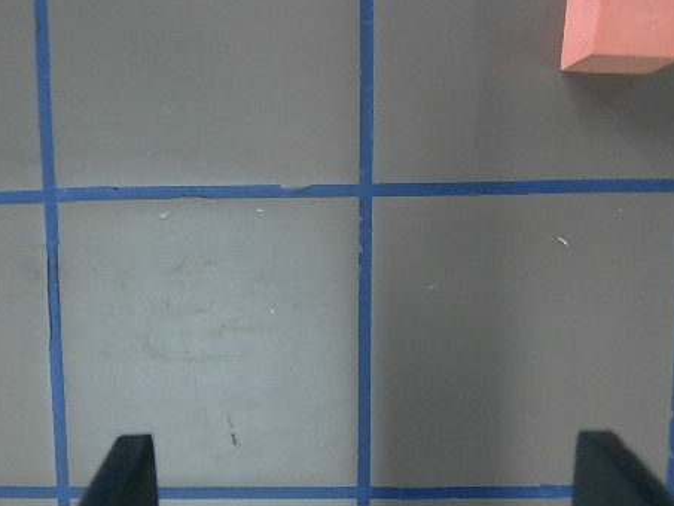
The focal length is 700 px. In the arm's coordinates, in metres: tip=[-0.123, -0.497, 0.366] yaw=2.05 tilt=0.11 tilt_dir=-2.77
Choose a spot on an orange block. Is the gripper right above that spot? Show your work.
Orange block: pixel (631, 3)
Going straight down, the gripper lands at: (336, 280)
Gap right in the picture ≈ 0.188 m
Gap up in the picture ≈ 0.180 m
Picture right, in the arm's axes = (cos(yaw), sin(yaw)) = (cos(2.05), sin(2.05)) = (-0.461, 0.887)
Picture up, in the arm's axes = (-sin(yaw), cos(yaw)) = (-0.887, -0.461)
Move = gap right × picture right + gap up × picture up = 0.188 × (-0.461, 0.887) + 0.180 × (-0.887, -0.461) = (-0.246, 0.084) m
New position = tip + move = (-0.123, -0.497) + (-0.246, 0.084) = (-0.369, -0.413) m
Distance to move = √((-0.246)² + 0.084²) = 0.260 m
Lined up (within 0.02 m)? 0.260 ≥ 0.02, so no
